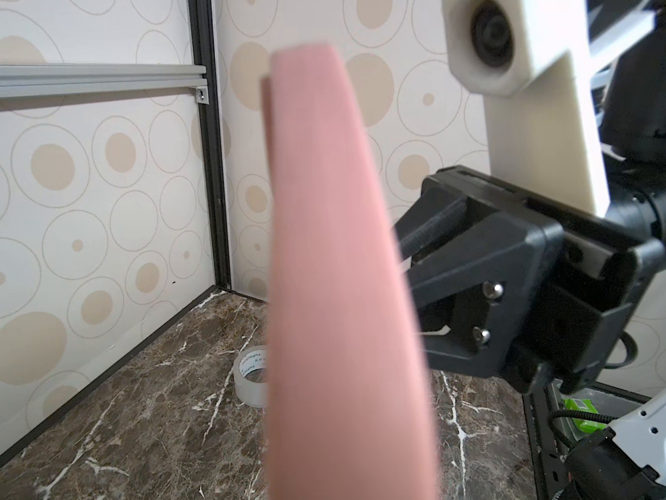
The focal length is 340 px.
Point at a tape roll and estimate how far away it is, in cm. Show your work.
Pixel: (251, 362)
Endpoints: (248, 348), (250, 405)
Apparent span = sqrt((250 - 248)^2 + (405 - 348)^2) = 57 px
Actual span: about 9.3 cm
Depth = focal length * actual span / apparent span = 340 * 9.3 / 57 = 55.5 cm
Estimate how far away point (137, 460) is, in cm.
47.9
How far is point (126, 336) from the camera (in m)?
0.665
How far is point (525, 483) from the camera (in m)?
0.501
